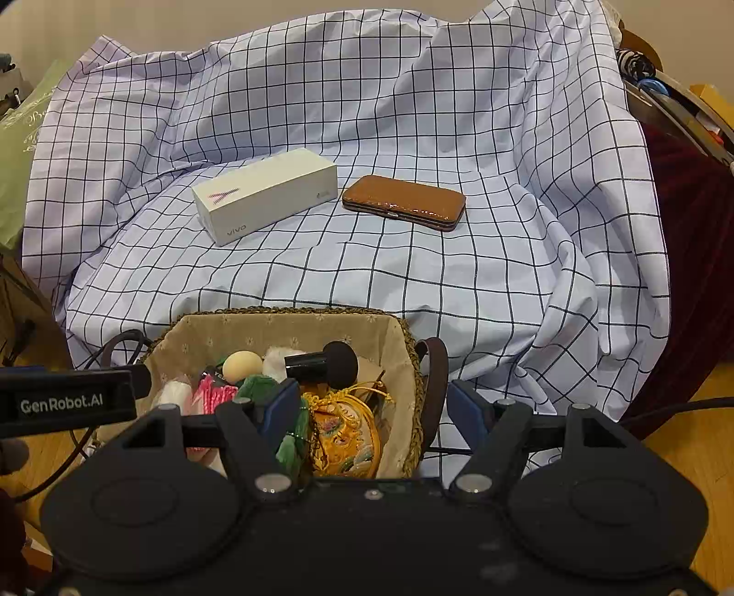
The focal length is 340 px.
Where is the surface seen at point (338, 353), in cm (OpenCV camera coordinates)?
(-2.9, 3.8, 25.5)

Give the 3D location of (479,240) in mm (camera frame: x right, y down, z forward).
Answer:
(114, -69, 365)

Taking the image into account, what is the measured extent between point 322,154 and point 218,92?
0.759 ft

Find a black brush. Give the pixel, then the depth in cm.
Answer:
[328, 362], 25.1 cm

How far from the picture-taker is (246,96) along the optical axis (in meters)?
0.492

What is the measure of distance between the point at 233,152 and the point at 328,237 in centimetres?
35.4

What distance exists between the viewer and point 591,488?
0.156ft

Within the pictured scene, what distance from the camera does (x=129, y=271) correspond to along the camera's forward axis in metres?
0.359

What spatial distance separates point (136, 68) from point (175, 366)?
0.627 metres

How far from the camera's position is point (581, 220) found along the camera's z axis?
346mm

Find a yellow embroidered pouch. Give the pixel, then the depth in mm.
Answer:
(344, 433), 221 mm

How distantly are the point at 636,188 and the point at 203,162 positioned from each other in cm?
68.1

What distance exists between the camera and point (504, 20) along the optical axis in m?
0.379

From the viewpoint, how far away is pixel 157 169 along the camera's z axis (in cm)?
50.9

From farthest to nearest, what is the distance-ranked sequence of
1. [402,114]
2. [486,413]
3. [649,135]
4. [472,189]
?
[402,114] > [472,189] > [649,135] > [486,413]

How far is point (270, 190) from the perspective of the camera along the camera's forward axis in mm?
383

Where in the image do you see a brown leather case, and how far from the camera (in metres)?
(403, 201), 0.409 metres

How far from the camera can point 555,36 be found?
0.393m

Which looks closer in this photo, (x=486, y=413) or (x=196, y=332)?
(x=486, y=413)

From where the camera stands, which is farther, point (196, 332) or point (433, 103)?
point (433, 103)
